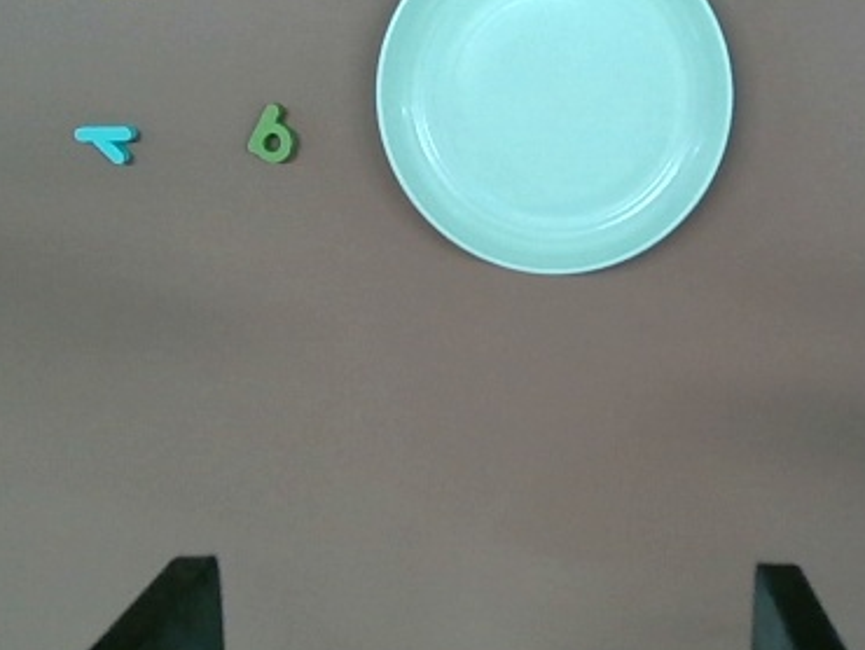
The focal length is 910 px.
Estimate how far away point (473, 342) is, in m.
0.567
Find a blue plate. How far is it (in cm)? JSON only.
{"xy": [557, 64], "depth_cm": 51.9}
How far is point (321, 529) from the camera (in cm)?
60.4
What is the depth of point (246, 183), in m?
0.550
